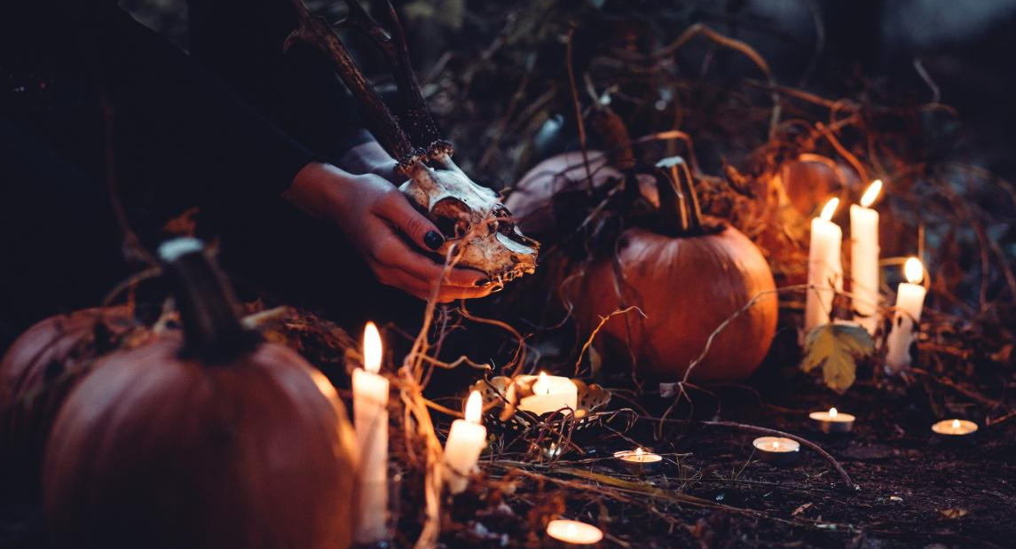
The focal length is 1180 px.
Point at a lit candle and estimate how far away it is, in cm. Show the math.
Location: (371, 441)
Endpoints: (369, 323), (373, 542)
Size in the image = √((373 − 369)² + (542 − 323)²) = 219 px
True size ≈ 15.2 cm
Depth = focal length × true size ÷ size in the image = 1180 × 15.2 ÷ 219 = 81.9 cm
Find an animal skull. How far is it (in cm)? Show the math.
Location: (471, 220)
Endpoints: (414, 164), (531, 273)
Size in the image = √((531 − 414)² + (273 − 164)²) = 160 px
True size ≈ 13.6 cm
Depth = focal length × true size ÷ size in the image = 1180 × 13.6 ÷ 160 = 100.3 cm
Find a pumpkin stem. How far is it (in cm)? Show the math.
Location: (204, 302)
Endpoints: (175, 239), (230, 360)
Size in the image = √((230 − 175)² + (360 − 239)²) = 133 px
True size ≈ 8.5 cm
Depth = focal length × true size ÷ size in the image = 1180 × 8.5 ÷ 133 = 75.4 cm
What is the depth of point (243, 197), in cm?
103.8
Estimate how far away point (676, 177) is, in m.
1.248
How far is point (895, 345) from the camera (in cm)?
129.6
